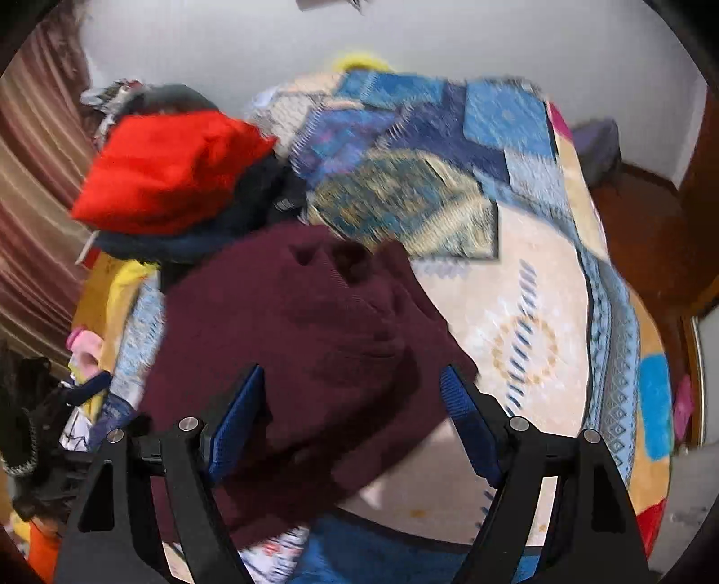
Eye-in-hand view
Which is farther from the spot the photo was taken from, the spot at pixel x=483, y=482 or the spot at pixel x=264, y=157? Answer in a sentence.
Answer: It's the spot at pixel x=264, y=157.
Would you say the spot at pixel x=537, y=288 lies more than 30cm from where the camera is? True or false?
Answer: False
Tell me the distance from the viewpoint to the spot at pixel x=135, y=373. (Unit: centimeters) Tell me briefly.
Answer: 36.4cm or so.
